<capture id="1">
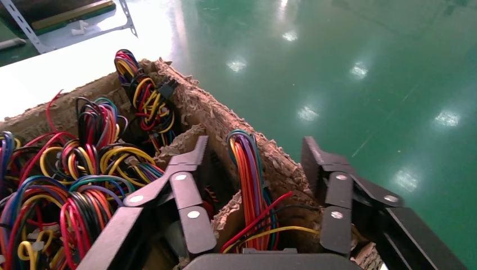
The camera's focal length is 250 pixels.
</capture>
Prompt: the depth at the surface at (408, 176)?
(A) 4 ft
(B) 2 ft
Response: A

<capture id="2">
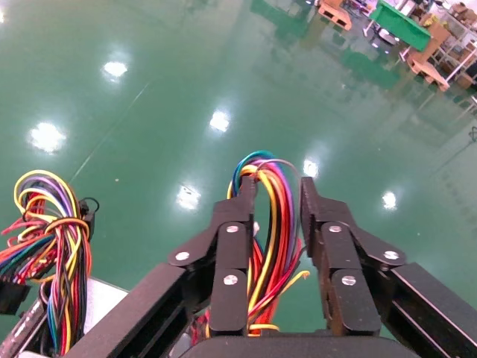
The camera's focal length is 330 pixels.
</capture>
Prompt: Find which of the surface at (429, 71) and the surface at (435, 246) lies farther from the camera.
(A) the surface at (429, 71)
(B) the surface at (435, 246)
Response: A

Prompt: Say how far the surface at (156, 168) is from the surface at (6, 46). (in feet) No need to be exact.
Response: 3 ft

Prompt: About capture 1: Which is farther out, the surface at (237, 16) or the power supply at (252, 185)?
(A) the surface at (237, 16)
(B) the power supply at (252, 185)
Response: A

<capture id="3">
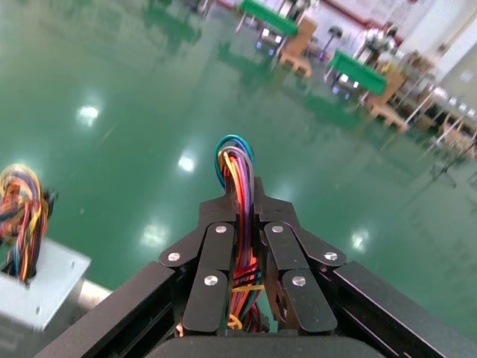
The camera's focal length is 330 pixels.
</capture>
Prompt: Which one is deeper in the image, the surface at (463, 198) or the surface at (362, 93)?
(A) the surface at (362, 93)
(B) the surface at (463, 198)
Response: A

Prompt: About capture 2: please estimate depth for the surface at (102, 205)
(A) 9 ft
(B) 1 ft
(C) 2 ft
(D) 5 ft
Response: D

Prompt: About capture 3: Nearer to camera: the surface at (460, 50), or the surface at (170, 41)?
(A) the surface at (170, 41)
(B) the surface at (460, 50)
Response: A

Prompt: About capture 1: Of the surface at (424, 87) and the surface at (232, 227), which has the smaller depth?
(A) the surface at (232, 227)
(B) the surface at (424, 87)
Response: A

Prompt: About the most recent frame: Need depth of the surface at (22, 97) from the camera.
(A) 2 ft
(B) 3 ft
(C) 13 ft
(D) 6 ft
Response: D

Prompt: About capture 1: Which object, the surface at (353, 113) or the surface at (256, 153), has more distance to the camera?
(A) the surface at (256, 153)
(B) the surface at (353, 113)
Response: B

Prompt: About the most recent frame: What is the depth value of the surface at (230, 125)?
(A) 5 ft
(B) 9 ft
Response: B

